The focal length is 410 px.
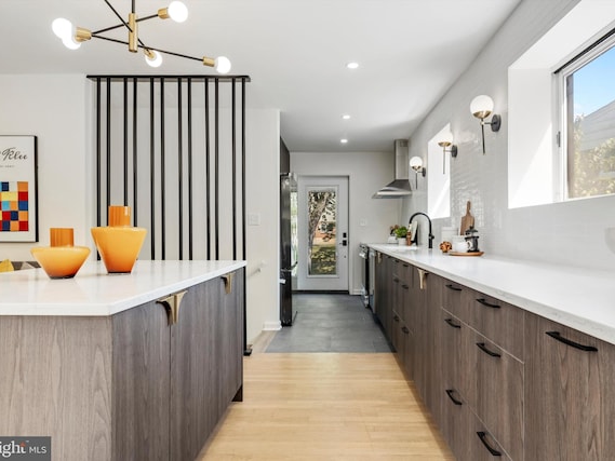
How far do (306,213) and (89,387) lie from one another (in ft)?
20.0

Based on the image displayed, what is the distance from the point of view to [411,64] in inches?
127

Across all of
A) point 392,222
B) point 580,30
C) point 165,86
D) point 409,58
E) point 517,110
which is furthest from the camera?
point 392,222

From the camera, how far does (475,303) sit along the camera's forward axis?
57.8 inches

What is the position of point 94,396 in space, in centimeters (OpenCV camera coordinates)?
(-53, 42, 104)

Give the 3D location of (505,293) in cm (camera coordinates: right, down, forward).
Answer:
(58, 18, 117)

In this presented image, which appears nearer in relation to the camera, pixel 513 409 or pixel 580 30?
pixel 513 409

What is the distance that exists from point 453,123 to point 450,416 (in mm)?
2831

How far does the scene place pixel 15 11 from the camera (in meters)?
2.57

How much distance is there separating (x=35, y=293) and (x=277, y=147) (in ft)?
11.9

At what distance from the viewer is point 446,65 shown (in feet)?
10.6

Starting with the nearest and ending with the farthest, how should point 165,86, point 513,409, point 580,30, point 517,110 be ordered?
point 513,409 → point 580,30 → point 517,110 → point 165,86

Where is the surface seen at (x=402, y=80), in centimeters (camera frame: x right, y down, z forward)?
(85, -134, 359)

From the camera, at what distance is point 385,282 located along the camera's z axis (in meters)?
3.93

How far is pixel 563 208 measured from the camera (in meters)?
2.01

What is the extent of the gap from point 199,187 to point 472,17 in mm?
3068

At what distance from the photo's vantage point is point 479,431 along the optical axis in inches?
55.8

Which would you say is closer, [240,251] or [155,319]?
[155,319]

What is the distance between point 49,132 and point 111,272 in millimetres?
2714

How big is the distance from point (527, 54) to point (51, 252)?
2611mm

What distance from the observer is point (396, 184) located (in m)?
5.67

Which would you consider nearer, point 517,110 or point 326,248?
point 517,110

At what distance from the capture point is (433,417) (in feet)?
6.76
